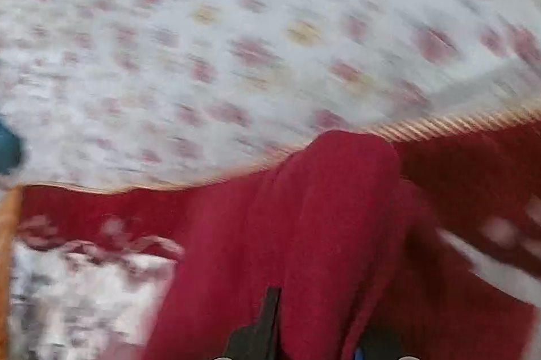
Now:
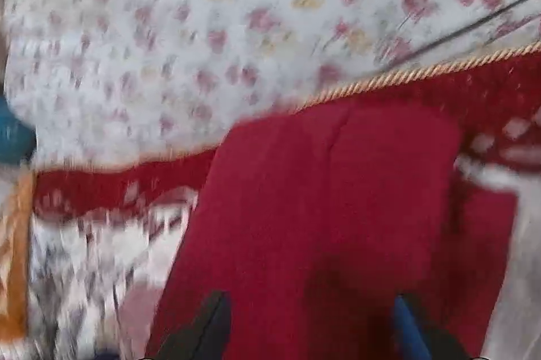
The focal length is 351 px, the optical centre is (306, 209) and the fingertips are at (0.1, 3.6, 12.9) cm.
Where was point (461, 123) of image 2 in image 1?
[477, 199]
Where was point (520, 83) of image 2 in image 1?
out of view
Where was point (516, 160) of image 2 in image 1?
out of view
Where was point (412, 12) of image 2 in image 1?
[429, 54]
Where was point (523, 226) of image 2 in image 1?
[539, 344]
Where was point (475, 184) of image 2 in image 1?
[491, 282]
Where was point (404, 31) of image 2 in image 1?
[417, 76]
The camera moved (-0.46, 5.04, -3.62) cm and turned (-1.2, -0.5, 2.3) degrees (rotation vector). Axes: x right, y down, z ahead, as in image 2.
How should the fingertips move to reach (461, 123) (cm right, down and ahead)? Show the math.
Match in image 1: (477, 199)
Lens distortion: too large to triangulate
Depth by eye ≈ 24.8 cm
Right of the camera ≈ 12.0 cm
Down from the camera ≈ -6.7 cm
From the fingertips = (right, down, depth) - fingertips = (12.0, -6.7, 24.8) - (0.1, 3.6, 12.9) = (11.9, -10.3, 11.9) cm
Would closing now pinch that exact spot? no
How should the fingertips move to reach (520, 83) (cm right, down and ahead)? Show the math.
Match in image 1: out of view, so can't triangulate
Depth by eye ≈ 23.2 cm
Right of the camera ≈ 17.3 cm
Down from the camera ≈ -10.2 cm
From the fingertips = (right, down, depth) - fingertips = (17.3, -10.2, 23.2) - (0.1, 3.6, 12.9) = (17.2, -13.8, 10.3) cm
Would closing now pinch that exact spot? no
